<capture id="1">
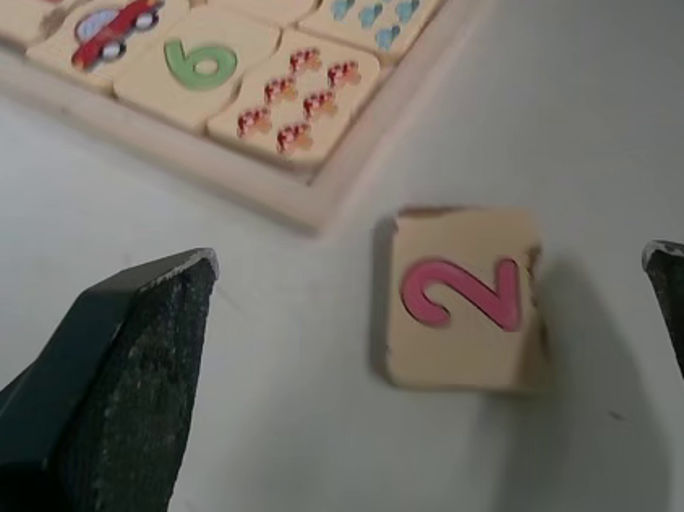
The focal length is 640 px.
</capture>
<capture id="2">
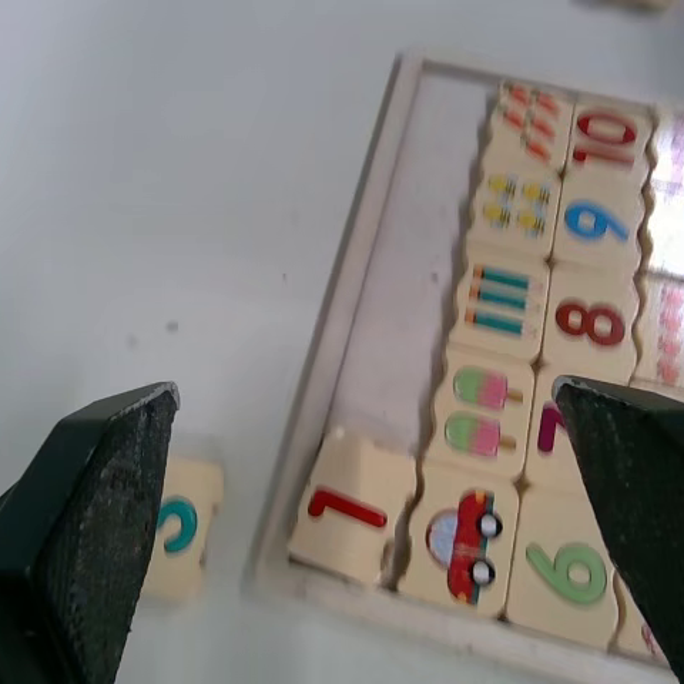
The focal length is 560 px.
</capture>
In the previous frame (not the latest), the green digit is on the left.
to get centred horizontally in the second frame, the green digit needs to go left.
